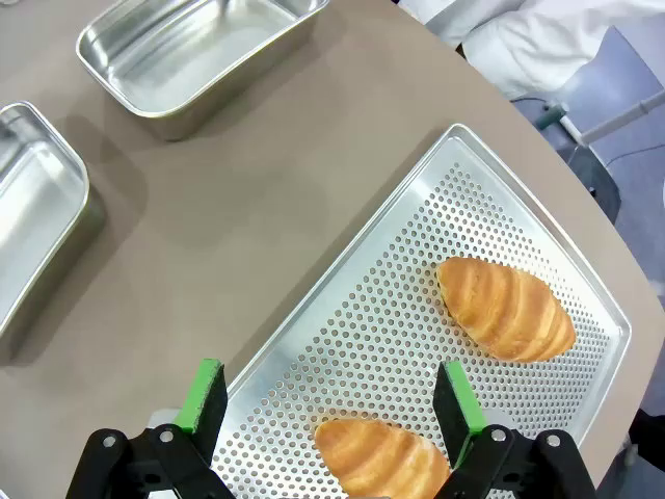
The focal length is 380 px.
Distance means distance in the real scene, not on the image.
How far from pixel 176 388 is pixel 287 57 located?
27.5 cm

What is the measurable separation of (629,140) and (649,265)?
713 mm

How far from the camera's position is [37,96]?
0.239 meters

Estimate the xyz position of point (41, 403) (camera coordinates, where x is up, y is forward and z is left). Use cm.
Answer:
(-11.2, 20.8, 22.3)

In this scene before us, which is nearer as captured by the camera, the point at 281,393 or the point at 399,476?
the point at 399,476

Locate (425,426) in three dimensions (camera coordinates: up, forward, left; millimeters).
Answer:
(-132, 266, -71)

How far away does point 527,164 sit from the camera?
327mm

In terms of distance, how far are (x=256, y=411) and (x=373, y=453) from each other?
0.085 meters

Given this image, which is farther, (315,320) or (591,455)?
(591,455)

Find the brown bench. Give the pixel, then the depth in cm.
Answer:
(261, 187), 27.0 cm

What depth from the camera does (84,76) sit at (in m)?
0.251

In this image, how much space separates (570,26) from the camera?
0.937 feet

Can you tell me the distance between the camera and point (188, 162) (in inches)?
10.28

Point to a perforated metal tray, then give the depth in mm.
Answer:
[416,261], 285 mm

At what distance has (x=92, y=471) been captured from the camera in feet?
0.219

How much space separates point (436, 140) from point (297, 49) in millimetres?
143

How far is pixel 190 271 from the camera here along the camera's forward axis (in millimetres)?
250

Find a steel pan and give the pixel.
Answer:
(198, 53)

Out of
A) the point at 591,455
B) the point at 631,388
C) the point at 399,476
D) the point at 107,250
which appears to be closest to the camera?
the point at 399,476

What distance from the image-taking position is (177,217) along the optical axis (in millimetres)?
254
